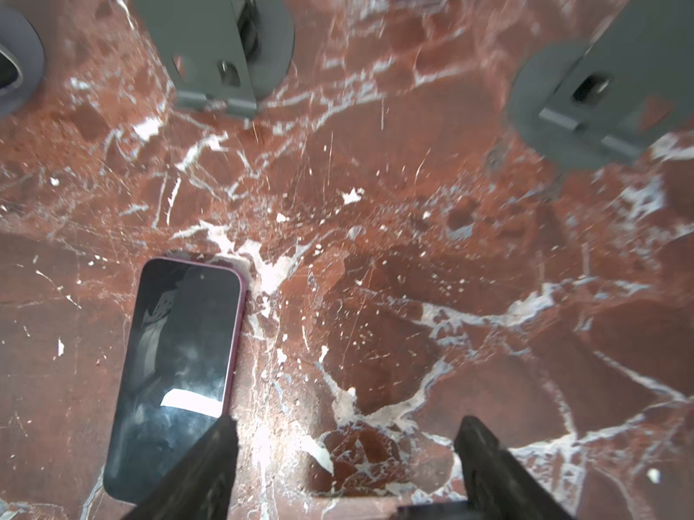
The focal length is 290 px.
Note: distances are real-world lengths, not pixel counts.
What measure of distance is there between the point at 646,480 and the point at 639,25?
0.23 meters

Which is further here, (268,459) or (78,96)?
(78,96)

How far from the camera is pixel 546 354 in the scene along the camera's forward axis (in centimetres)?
18.6

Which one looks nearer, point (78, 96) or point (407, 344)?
point (407, 344)

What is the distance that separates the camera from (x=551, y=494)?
0.585ft

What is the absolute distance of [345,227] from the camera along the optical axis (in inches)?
7.87

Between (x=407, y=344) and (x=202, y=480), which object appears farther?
(x=407, y=344)

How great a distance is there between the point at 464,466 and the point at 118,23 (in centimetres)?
33.8

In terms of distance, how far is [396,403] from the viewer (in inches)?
7.37

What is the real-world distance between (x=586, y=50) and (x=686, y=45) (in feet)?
0.30

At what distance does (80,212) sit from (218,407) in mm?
166

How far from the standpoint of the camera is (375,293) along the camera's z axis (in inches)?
7.66

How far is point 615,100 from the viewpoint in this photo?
153 mm

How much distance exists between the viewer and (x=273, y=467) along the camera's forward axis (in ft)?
0.61

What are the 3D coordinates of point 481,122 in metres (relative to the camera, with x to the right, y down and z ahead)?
(0.092, -0.088, 0.202)

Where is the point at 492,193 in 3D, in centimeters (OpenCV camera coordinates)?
(9.7, -4.2, 19.7)

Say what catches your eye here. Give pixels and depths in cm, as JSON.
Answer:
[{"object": "pink-edged phone", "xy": [181, 360], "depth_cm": 18.9}]

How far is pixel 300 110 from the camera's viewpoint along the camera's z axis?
20.9cm
